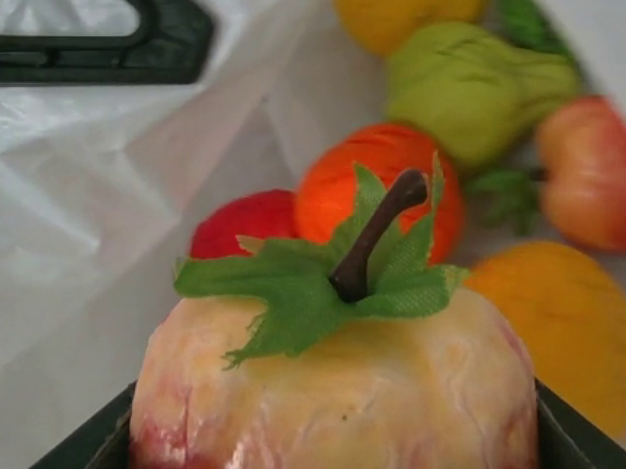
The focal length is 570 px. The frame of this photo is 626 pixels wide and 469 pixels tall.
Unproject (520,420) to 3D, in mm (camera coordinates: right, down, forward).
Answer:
(27, 24, 74)

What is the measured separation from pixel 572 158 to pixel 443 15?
90 millimetres

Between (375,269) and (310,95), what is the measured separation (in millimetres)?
245

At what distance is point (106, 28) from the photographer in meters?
0.118

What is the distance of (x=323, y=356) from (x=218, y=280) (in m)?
0.019

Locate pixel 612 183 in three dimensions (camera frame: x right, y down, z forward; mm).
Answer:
(103, -17, 191)

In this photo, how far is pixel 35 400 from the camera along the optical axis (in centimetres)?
29.4

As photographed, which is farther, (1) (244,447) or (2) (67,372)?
(2) (67,372)

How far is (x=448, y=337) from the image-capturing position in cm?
7.5

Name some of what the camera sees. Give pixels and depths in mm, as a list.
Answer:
- pale yellow toy apple [333,411]: 66 mm

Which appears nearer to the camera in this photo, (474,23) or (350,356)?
(350,356)

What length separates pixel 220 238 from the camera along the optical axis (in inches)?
8.79

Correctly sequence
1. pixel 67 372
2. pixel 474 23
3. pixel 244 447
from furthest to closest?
pixel 67 372 → pixel 474 23 → pixel 244 447

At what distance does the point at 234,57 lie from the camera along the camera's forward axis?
0.411 ft

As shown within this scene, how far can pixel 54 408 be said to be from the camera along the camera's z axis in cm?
28.8

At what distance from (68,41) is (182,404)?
0.271 ft

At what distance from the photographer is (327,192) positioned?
0.196 meters

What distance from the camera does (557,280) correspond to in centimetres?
17.1
